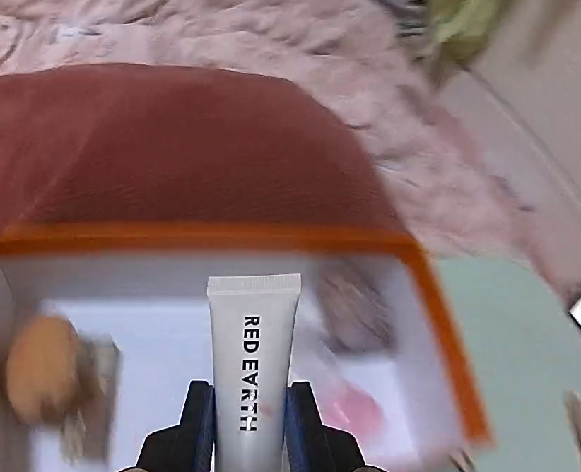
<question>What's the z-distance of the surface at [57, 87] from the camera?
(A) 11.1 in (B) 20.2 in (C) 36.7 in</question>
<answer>A</answer>
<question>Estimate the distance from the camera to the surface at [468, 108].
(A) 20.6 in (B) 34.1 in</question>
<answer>B</answer>
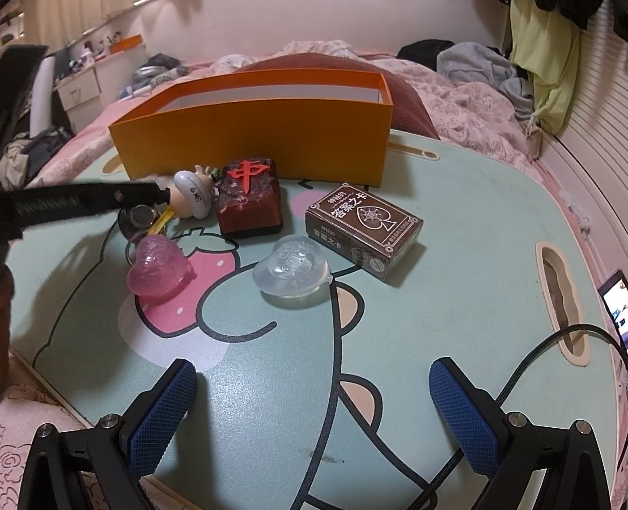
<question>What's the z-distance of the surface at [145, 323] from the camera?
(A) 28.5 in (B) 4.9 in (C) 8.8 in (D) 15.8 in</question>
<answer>B</answer>
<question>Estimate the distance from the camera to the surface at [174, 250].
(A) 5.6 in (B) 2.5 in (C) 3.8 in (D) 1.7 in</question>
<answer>A</answer>
